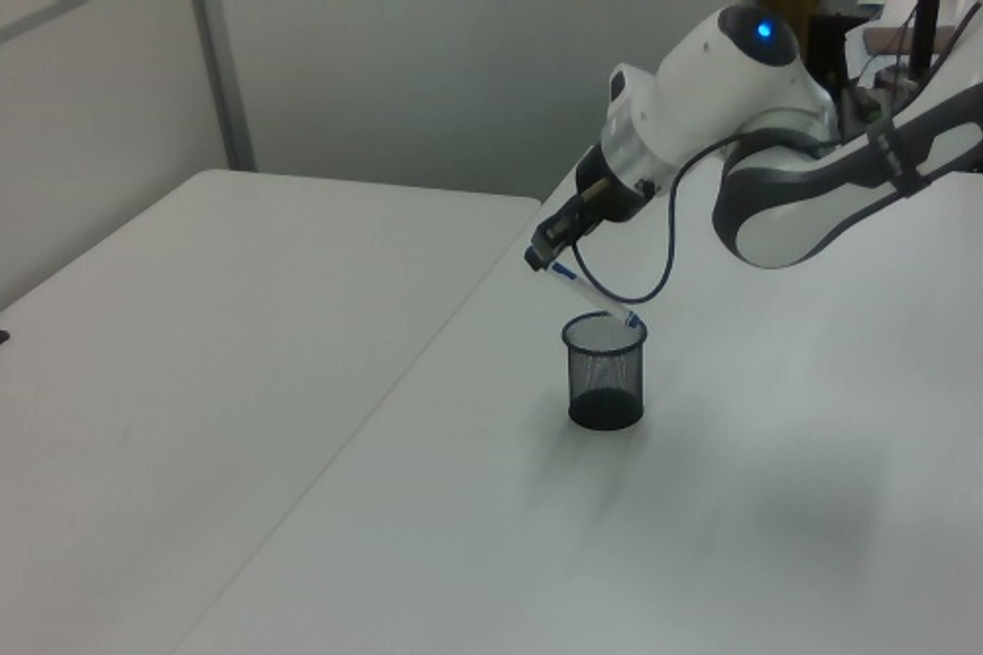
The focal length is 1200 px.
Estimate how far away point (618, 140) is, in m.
1.08
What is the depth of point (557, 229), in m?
1.16
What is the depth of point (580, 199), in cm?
114.3
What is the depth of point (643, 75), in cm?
113.0
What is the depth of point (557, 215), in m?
1.19
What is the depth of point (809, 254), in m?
1.02
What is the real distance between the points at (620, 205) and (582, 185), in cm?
4.1
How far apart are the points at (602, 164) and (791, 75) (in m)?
0.19
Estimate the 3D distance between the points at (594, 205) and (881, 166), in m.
0.29
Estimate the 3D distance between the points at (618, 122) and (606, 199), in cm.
7.5
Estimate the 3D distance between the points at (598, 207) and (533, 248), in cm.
11.6
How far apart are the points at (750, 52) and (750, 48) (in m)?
0.004
